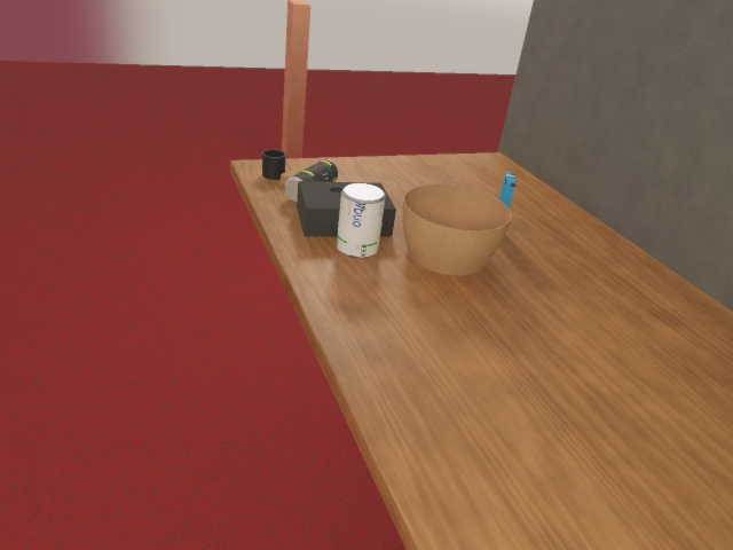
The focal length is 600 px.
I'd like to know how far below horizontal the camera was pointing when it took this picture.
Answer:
31 degrees
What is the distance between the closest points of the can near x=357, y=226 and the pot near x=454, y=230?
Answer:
33 mm
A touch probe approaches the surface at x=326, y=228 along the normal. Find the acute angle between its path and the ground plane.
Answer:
0 degrees
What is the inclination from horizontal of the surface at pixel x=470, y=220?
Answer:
74 degrees
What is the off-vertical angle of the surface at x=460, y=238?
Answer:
5 degrees
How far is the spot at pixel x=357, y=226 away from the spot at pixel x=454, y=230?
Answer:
160 mm
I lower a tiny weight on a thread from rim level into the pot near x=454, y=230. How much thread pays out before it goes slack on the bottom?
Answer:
92 mm
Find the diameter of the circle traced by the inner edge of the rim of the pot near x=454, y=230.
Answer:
182 mm
